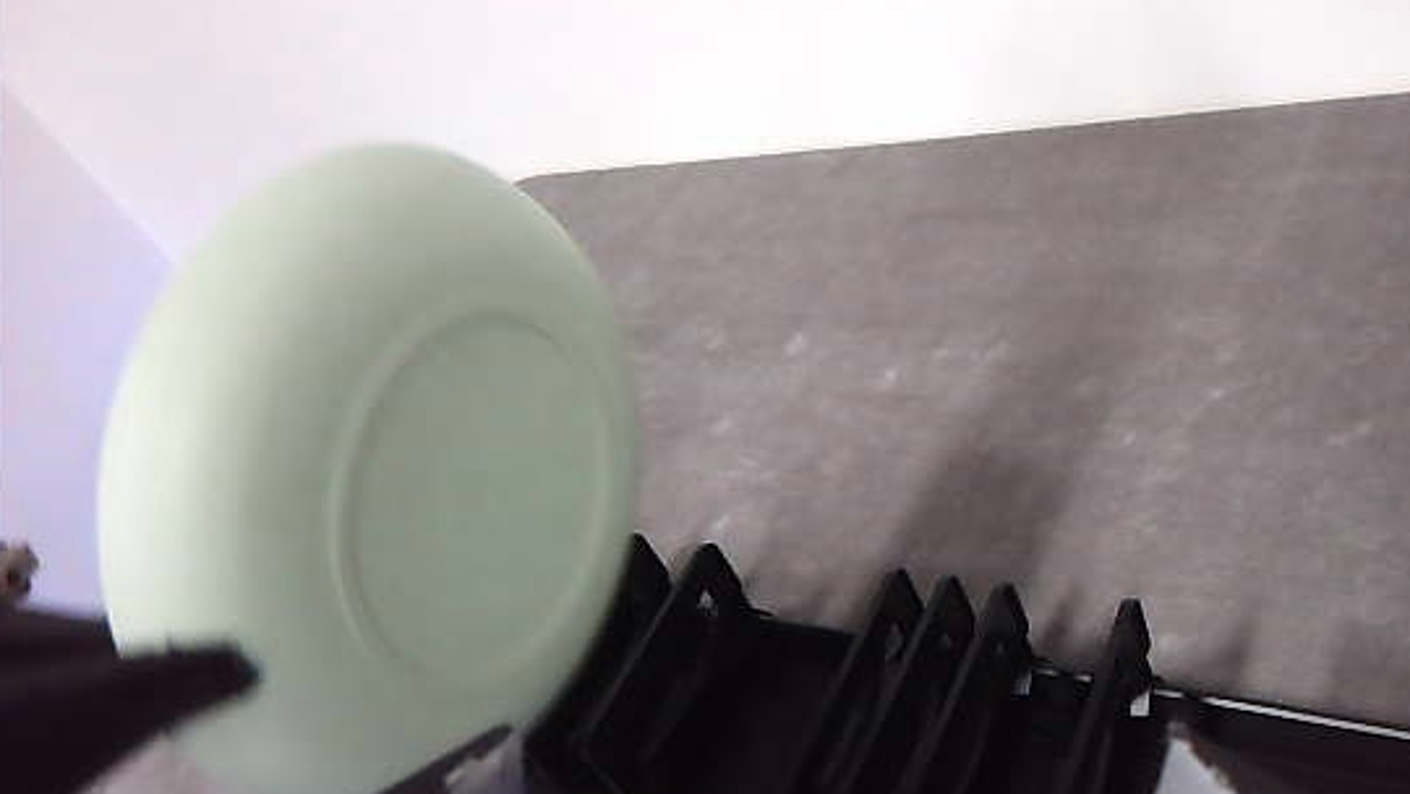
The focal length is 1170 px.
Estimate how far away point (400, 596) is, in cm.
34.5
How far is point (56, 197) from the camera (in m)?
1.246
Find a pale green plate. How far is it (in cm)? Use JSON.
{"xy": [372, 442], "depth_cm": 32.6}
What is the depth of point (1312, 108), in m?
0.669
